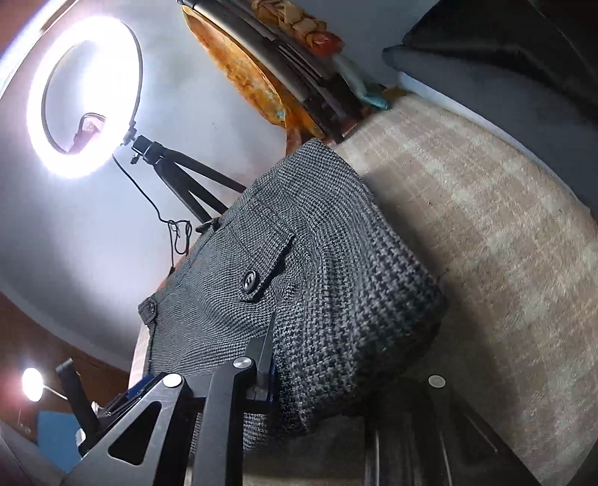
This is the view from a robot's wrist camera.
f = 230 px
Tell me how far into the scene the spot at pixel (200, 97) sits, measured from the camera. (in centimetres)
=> approximately 25.0 cm
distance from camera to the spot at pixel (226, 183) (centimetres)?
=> approximately 30.7 cm
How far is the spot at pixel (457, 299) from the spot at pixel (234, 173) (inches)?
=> approximately 14.1 in
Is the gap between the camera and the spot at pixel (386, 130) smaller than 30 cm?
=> yes
